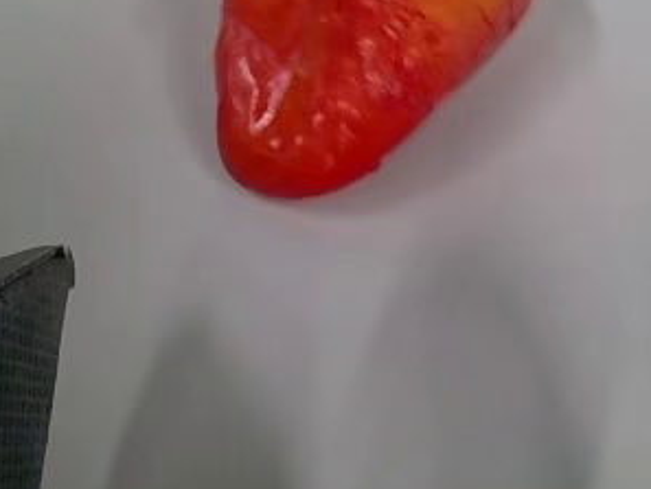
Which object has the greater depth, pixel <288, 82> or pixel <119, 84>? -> Pixel <119, 84>
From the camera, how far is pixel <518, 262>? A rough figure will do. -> Roughly 148 mm
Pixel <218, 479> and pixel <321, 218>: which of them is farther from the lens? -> Pixel <321, 218>
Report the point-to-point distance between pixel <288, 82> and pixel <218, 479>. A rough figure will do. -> Roughly 60 mm
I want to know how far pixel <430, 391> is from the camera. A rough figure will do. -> Roughly 132 mm
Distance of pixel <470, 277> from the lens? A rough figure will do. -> Roughly 146 mm
